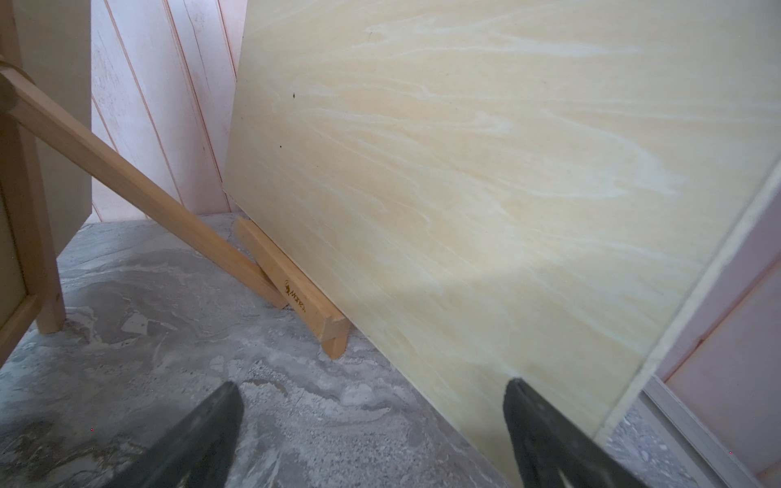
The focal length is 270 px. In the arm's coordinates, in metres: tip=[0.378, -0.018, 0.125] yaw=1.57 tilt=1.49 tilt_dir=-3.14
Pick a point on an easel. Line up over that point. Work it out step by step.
Easel: pixel (74, 139)
Spot straight below the gripper: below the picture
Gap right in the picture ~ -0.178 m
Gap up in the picture ~ 0.111 m
Picture right, in the arm's axes = (cos(yaw), sin(yaw)) = (cos(1.57), sin(1.57)) = (0.001, 1.000)
Picture up, in the arm's axes = (-sin(yaw), cos(yaw)) = (-1.000, 0.001)
Move = gap right * picture right + gap up * picture up = -0.178 * (0.001, 1.000) + 0.111 * (-1.000, 0.001) = (-0.111, -0.178) m
Target = tip + move = (0.378, -0.018) + (-0.111, -0.178) = (0.267, -0.196) m
Distance to move = sqrt((-0.111)**2 + (-0.178)**2) = 0.210 m
Lined up already (within 0.02 m)? 0.210 >= 0.02, so no
